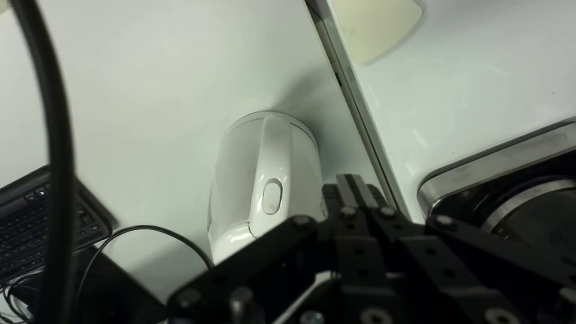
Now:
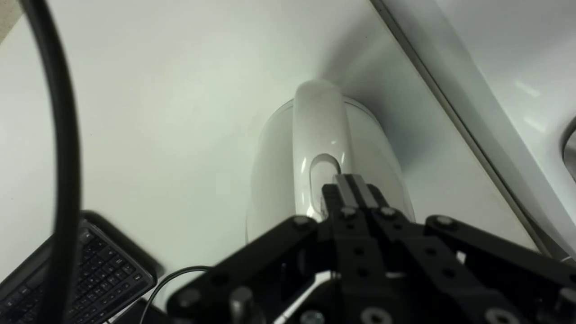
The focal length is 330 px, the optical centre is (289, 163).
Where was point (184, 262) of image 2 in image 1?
[140, 220]
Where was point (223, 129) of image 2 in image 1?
[196, 122]
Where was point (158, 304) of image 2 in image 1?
[107, 253]
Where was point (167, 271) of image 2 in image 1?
[121, 225]
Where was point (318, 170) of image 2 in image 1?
[269, 188]
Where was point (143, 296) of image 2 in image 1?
[95, 244]
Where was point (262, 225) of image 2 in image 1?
[223, 209]
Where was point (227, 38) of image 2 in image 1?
[213, 55]
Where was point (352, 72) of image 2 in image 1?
[303, 102]
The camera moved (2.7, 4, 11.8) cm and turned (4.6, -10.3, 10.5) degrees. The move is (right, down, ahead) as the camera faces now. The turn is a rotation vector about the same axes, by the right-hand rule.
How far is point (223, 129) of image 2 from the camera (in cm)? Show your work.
Match in image 1: (196, 122)
Lens distortion: small
Without the rotation = (196, 122) rotated by (-4.6, 10.3, -10.5) degrees = (254, 161)
Parallax in y = 161 - 129 = 32 px
Pixels from centre = 161 - 163 = -2 px
Depth = (focal length * move down - pixels from centre * move ahead) / parallax = (330 * 4 - (-2) * 11.8) / 32 = (1320 - (-23.6)) / 32 = 1343.6 / 32 = 42.0 cm
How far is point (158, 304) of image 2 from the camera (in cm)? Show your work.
Match in image 1: (107, 253)
Lens distortion: small
Without the rotation = (107, 253) rotated by (-4.6, 10.3, -10.5) degrees = (194, 300)
Parallax in x = 194 - 158 = 36 px
Pixels from centre = 194 - 289 = -95 px
Depth = (focal length * move right - pixels from centre * move ahead) / parallax = (330 * 2.7 - (-95) * 11.8) / 36 = (891 - (-1121)) / 36 = 2012 / 36 = 55.9 cm
